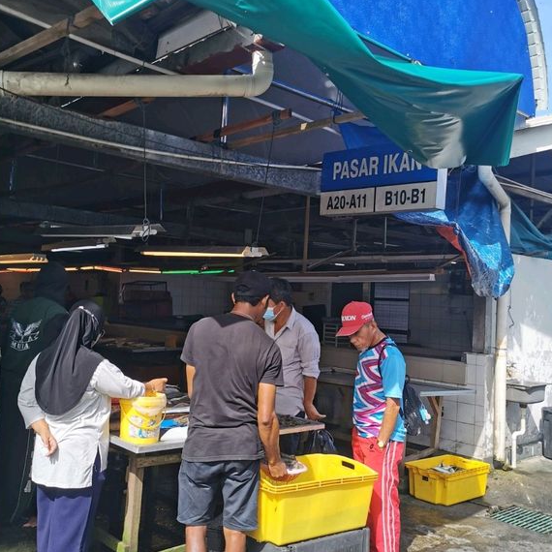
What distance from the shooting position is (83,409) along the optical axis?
378 cm

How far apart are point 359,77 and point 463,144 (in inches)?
51.2

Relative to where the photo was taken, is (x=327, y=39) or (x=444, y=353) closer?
(x=327, y=39)

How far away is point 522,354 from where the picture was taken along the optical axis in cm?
868

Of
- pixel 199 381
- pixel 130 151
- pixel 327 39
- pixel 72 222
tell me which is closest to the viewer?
pixel 327 39

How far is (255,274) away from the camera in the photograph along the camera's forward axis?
401 cm

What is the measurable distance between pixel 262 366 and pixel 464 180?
4893mm

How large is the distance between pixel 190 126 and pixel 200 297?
9.25 metres

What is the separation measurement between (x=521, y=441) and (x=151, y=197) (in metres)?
6.33

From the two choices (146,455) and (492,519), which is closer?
(146,455)

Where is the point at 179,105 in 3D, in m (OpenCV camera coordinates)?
(-0.93, -1.65, 5.94)

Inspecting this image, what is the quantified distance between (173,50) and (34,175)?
16.9ft

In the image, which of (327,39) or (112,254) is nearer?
(327,39)

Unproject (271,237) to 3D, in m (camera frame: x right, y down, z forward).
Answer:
(-0.08, -0.70, 11.16)

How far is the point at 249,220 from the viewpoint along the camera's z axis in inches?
420

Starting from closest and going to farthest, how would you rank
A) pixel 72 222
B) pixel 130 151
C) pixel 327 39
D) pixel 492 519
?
pixel 327 39
pixel 130 151
pixel 492 519
pixel 72 222

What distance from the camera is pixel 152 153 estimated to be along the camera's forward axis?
16.5ft

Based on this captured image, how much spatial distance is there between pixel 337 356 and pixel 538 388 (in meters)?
3.03

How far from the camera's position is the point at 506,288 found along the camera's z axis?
7.42m

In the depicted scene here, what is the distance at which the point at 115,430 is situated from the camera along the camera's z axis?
4.50 metres

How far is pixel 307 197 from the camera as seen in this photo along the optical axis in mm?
7544

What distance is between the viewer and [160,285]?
47.7ft

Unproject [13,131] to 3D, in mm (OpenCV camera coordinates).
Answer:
(-1827, -1005, 4273)
